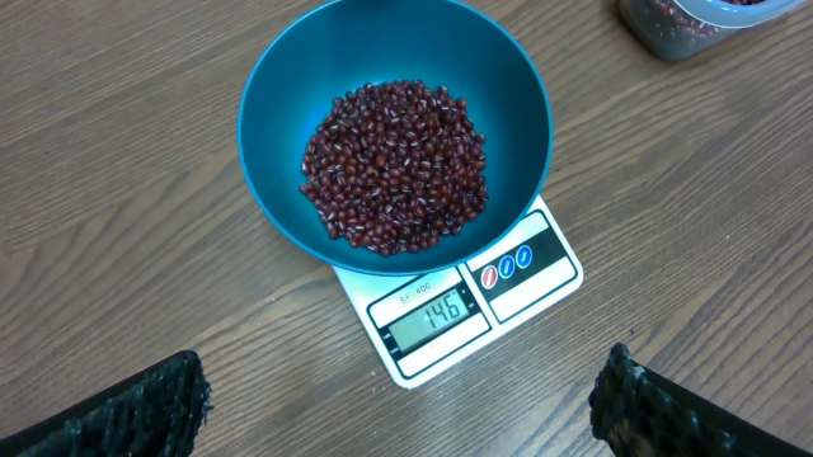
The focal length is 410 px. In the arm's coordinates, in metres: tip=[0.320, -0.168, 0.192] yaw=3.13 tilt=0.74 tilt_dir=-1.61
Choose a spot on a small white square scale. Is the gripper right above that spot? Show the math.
Small white square scale: pixel (437, 311)
Where the gripper would land: (397, 357)
Gap right in the image ≈ 0.027 m
Gap up in the image ≈ 0.030 m
Image right, in the arm's axes = (cos(yaw), sin(yaw)) = (cos(3.13), sin(3.13)) = (-1.000, 0.012)
Image up, in the arm's axes = (-sin(yaw), cos(yaw)) = (-0.012, -1.000)
Move = gap right * image right + gap up * image up = 0.027 * (-1.000, 0.012) + 0.030 * (-0.012, -1.000) = (-0.027, -0.030) m
Target = tip + move = (0.320, -0.168) + (-0.027, -0.030) = (0.293, -0.198) m
Length of the move = sqrt((-0.027)^2 + (-0.030)^2) = 0.040 m
Lined up (within 0.02 m)? 0.040 >= 0.02, so no
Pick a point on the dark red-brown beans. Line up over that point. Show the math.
Dark red-brown beans: pixel (396, 160)
Where the gripper would land: (397, 357)
Gap right in the image ≈ -0.002 m
Gap up in the image ≈ 0.118 m
Image right, in the arm's axes = (cos(yaw), sin(yaw)) = (cos(3.13), sin(3.13)) = (-1.000, 0.012)
Image up, in the arm's axes = (-sin(yaw), cos(yaw)) = (-0.012, -1.000)
Move = gap right * image right + gap up * image up = -0.002 * (-1.000, 0.012) + 0.118 * (-0.012, -1.000) = (0.001, -0.118) m
Target = tip + move = (0.320, -0.168) + (0.001, -0.118) = (0.321, -0.286) m
Length of the move = sqrt(0.001^2 + (-0.118)^2) = 0.118 m
Lined up to begin with (within 0.02 m)? 0.118 >= 0.02, so no
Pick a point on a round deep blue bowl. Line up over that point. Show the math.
Round deep blue bowl: pixel (275, 114)
Where the gripper would land: (397, 357)
Gap right in the image ≈ -0.076 m
Gap up in the image ≈ 0.140 m
Image right, in the arm's axes = (cos(yaw), sin(yaw)) = (cos(3.13), sin(3.13)) = (-1.000, 0.012)
Image up, in the arm's axes = (-sin(yaw), cos(yaw)) = (-0.012, -1.000)
Move = gap right * image right + gap up * image up = -0.076 * (-1.000, 0.012) + 0.140 * (-0.012, -1.000) = (0.074, -0.141) m
Target = tip + move = (0.320, -0.168) + (0.074, -0.141) = (0.394, -0.309) m
Length of the move = sqrt(0.074^2 + (-0.141)^2) = 0.159 m
Lined up to begin with (within 0.02 m)? 0.159 >= 0.02, so no
